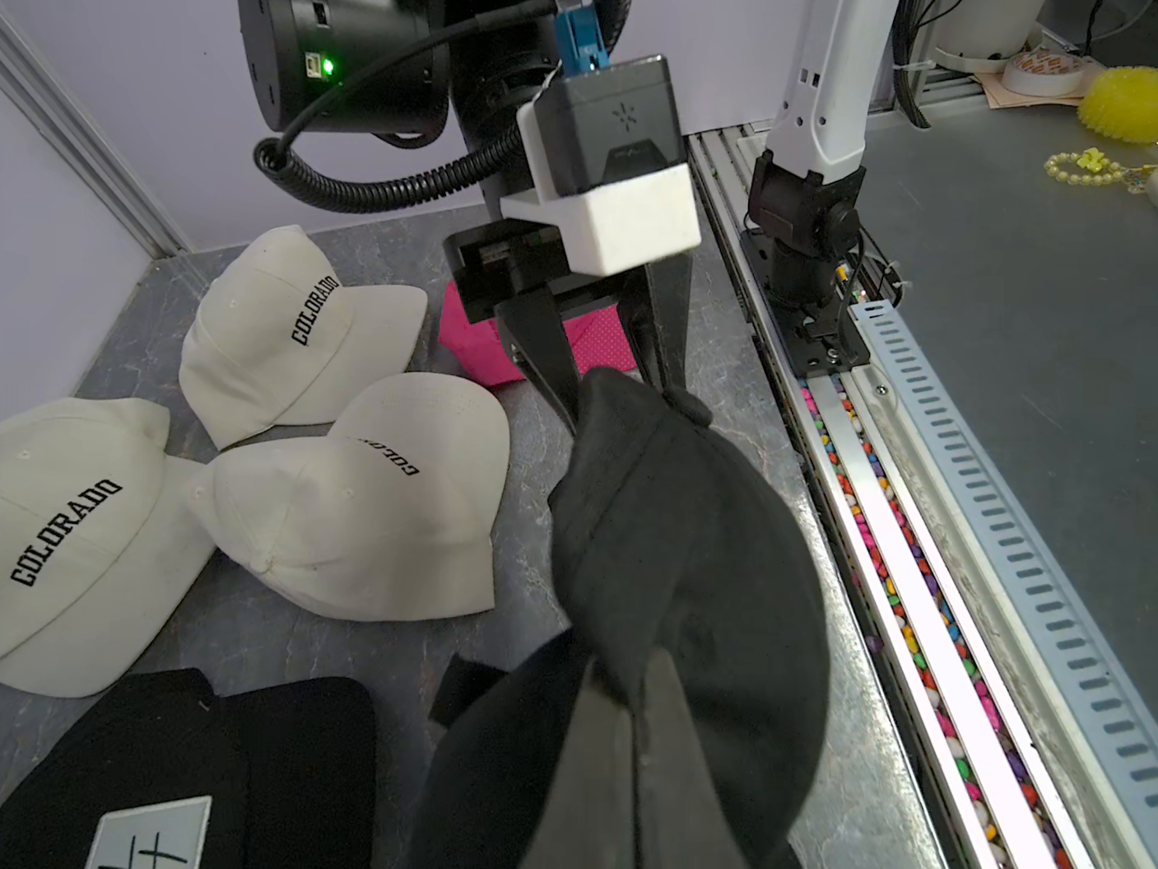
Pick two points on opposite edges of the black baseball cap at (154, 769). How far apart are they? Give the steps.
Actual span: about 18.7 cm
Opposite edges: (34, 769), (374, 769)
Apparent span = 374 - 34 = 340 px
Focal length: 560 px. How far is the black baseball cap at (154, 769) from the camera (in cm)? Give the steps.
Depth = focal length * actual span / apparent span = 560 * 18.7 / 340 = 30.8 cm
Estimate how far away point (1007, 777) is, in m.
0.320
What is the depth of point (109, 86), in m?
0.617
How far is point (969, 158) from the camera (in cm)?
67.3
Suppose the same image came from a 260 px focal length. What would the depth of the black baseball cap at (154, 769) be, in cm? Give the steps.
Depth = focal length * actual span / apparent span = 260 * 18.7 / 340 = 14.3 cm
